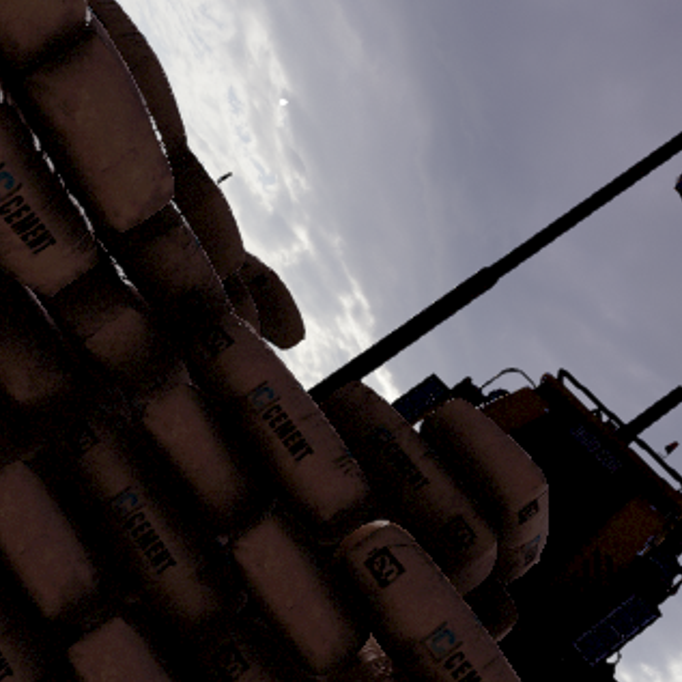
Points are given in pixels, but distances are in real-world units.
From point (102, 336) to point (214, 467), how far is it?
0.39 m

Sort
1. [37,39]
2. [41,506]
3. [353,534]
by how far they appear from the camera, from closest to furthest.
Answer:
[37,39] → [41,506] → [353,534]

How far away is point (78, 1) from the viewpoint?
1027 mm

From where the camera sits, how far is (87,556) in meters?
1.44

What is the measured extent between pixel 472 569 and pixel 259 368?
28.5 inches

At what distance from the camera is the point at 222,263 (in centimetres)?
228

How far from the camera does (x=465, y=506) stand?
1.70 meters

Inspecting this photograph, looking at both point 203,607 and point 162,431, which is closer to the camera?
point 203,607

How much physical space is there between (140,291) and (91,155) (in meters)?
0.51

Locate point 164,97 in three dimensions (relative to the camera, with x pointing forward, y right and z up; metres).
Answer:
(1.91, -0.48, 0.63)

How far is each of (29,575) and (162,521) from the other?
0.30m

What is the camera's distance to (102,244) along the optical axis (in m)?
1.64

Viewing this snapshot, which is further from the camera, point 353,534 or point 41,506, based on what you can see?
point 353,534

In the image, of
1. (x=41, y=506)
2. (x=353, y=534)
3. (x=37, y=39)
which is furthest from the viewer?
(x=353, y=534)

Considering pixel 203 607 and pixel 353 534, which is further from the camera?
pixel 353 534

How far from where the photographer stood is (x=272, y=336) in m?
3.32

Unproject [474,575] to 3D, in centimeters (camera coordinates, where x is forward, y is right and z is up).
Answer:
(171, 34, -60)

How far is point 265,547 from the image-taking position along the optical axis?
1.48 m

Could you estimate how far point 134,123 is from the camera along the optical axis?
3.96 ft

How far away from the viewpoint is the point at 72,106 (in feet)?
3.67

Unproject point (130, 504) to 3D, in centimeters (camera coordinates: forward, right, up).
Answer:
(152, -49, -38)

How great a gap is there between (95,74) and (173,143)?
93 cm

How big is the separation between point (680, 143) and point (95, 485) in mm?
12419
